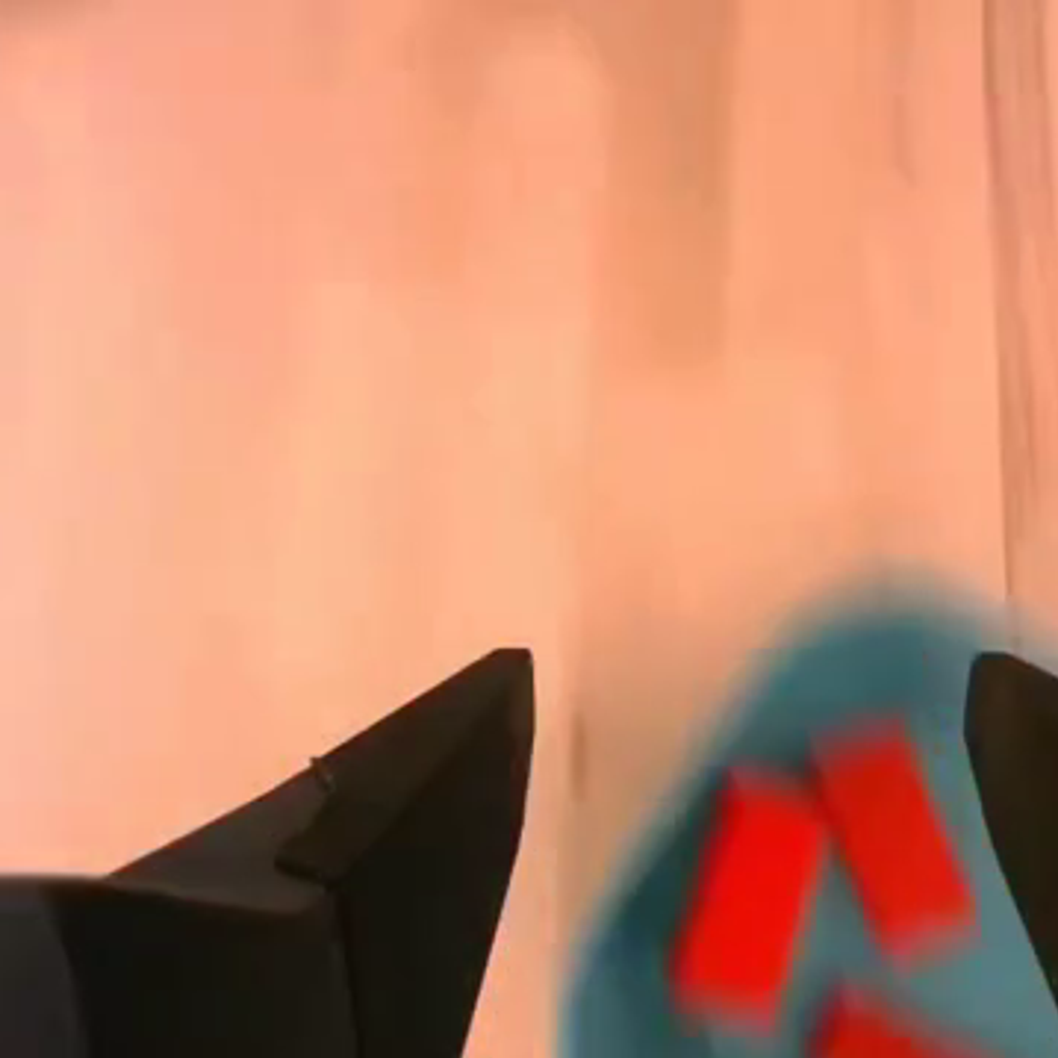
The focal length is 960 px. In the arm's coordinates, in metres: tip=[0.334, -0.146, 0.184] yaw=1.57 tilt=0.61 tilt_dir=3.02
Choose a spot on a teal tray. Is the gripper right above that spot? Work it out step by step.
Teal tray: at (891, 626)
Going straight down, the gripper lands at: (642, 761)
Offset right in the image ~ 0.080 m
Offset up in the image ~ 0.043 m
Image right, in the arm's axes = (cos(yaw), sin(yaw)) = (cos(1.57), sin(1.57)) = (0.001, 1.000)
Image up, in the arm's axes = (-sin(yaw), cos(yaw)) = (-1.000, 0.001)
Move = offset right * image right + offset up * image up = 0.080 * (0.001, 1.000) + 0.043 * (-1.000, 0.001) = (-0.043, 0.080) m
Target = tip + move = (0.334, -0.146) + (-0.043, 0.080) = (0.291, -0.066) m
Distance to move = sqrt((-0.043)**2 + 0.080**2) = 0.091 m
Lined up (within 0.02 m)? 0.091 >= 0.02, so no
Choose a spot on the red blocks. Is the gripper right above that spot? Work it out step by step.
Red blocks: at (888, 838)
Going straight down, the gripper lands at: (642, 761)
Offset right in the image ~ 0.077 m
Offset up in the image ~ -0.024 m
Image right, in the arm's axes = (cos(yaw), sin(yaw)) = (cos(1.57), sin(1.57)) = (0.001, 1.000)
Image up, in the arm's axes = (-sin(yaw), cos(yaw)) = (-1.000, 0.001)
Move = offset right * image right + offset up * image up = 0.077 * (0.001, 1.000) + (-0.024) * (-1.000, 0.001) = (0.024, 0.077) m
Target = tip + move = (0.334, -0.146) + (0.024, 0.077) = (0.358, -0.069) m
Distance to move = sqrt(0.024**2 + 0.077**2) = 0.081 m
Lined up (within 0.02 m)? 0.081 >= 0.02, so no
